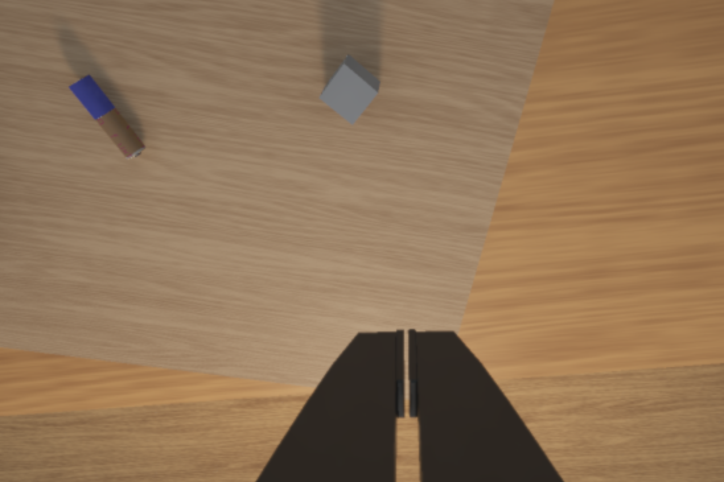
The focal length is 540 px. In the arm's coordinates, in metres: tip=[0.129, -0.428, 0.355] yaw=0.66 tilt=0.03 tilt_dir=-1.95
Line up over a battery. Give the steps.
Battery: at (107, 116)
Going straight down, the gripper lands at: (412, 57)
Error right in the image ≈ -0.185 m
Error up in the image ≈ -0.028 m
Image right, in the arm's axes = (cos(yaw), sin(yaw)) = (cos(0.66), sin(0.66)) = (0.790, 0.613)
Image up, in the arm's axes = (-sin(yaw), cos(yaw)) = (-0.613, 0.790)
Move = error right · image right + error up · image up = -0.185 · (0.790, 0.613) + (-0.028) · (-0.613, 0.790) = (-0.129, -0.136) m
Goal = tip + move = (0.129, -0.428) + (-0.129, -0.136) = (0.000, -0.564) m
Distance to move = √((-0.129)² + (-0.136)²) = 0.187 m
Already lined up (within 0.02 m)? 0.187 ≥ 0.02, so no
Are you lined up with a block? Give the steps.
Block: at (350, 90)
Going straight down, the gripper lands at: (412, 57)
Error right in the image ≈ -0.034 m
Error up in the image ≈ -0.011 m
Image right, in the arm's axes = (cos(yaw), sin(yaw)) = (cos(0.66), sin(0.66)) = (0.790, 0.613)
Image up, in the arm's axes = (-sin(yaw), cos(yaw)) = (-0.613, 0.790)
Move = error right · image right + error up · image up = -0.034 · (0.790, 0.613) + (-0.011) · (-0.613, 0.790) = (-0.020, -0.030) m
Goal = tip + move = (0.129, -0.428) + (-0.020, -0.030) = (0.109, -0.458) m
Distance to move = √((-0.020)² + (-0.030)²) = 0.036 m
Lined up (within 0.02 m)? 0.036 ≥ 0.02, so no
